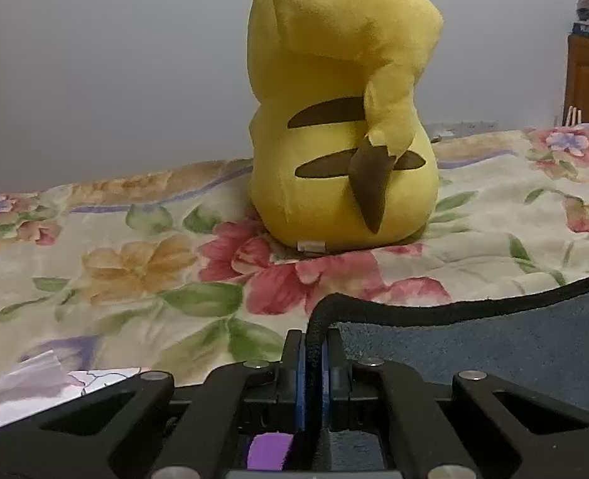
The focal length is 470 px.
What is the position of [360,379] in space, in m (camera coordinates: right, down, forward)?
(0.015, 0.033, 0.106)

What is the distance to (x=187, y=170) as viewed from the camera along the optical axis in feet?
2.526

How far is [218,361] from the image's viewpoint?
39.2 cm

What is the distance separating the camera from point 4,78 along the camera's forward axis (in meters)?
1.251

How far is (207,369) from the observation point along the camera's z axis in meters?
0.381

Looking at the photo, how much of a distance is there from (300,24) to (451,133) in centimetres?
135.2

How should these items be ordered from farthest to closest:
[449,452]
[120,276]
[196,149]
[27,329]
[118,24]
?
[196,149]
[118,24]
[120,276]
[27,329]
[449,452]

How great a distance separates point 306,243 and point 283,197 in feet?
0.193

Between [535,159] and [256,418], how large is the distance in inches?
33.57

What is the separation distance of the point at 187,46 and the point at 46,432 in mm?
1449

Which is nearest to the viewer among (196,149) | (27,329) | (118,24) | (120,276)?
(27,329)

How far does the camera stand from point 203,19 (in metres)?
1.312

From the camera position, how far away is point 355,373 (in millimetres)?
107

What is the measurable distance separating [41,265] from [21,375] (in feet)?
1.170

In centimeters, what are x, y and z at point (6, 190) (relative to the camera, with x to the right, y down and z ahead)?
(-101.7, -16.7, 141.6)

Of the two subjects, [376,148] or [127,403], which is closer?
[127,403]

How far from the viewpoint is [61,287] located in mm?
497

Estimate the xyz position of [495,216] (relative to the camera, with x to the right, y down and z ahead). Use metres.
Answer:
(0.278, -0.031, 0.605)

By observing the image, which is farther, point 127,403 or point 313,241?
point 313,241

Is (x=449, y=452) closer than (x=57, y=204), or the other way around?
(x=449, y=452)

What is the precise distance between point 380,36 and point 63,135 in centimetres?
128.2

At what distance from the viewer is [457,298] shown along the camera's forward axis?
0.461 metres

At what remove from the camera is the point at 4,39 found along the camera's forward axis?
1.194 meters
